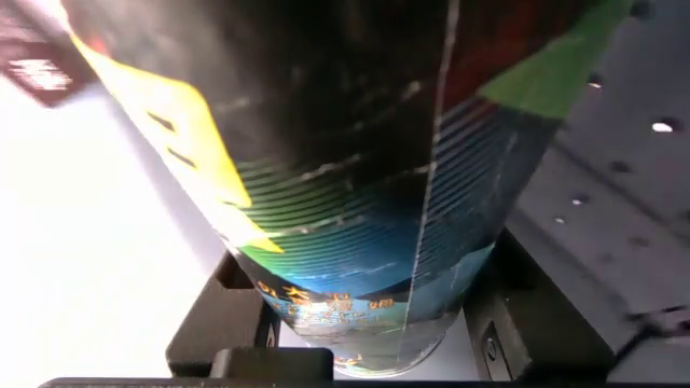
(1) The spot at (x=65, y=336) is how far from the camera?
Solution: The z-distance from the camera to the spot at (x=65, y=336) is 225 millimetres.
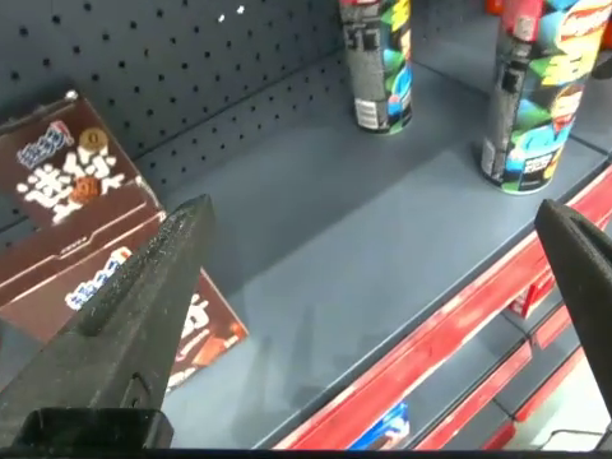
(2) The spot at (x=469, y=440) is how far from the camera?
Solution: The z-distance from the camera to the spot at (x=469, y=440) is 983 millimetres.
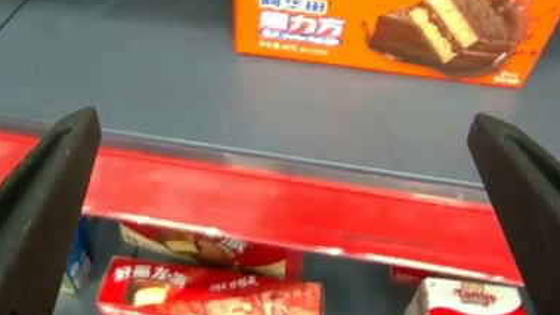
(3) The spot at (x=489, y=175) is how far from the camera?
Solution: The z-distance from the camera to the spot at (x=489, y=175) is 117 millimetres.
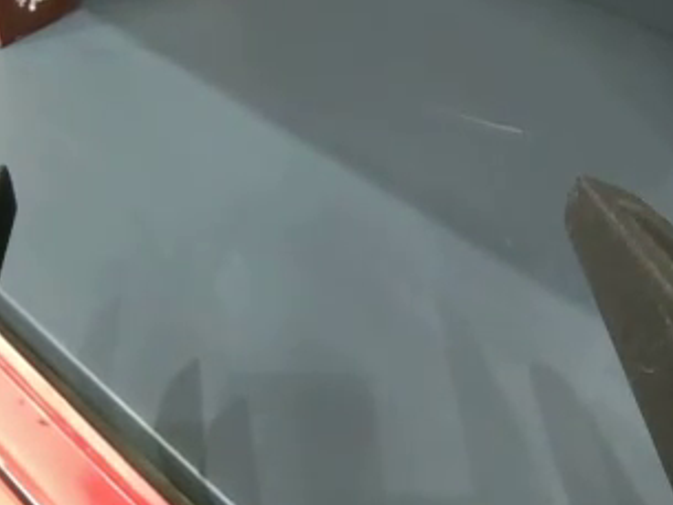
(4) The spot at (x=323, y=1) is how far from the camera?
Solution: The z-distance from the camera to the spot at (x=323, y=1) is 361 millimetres.
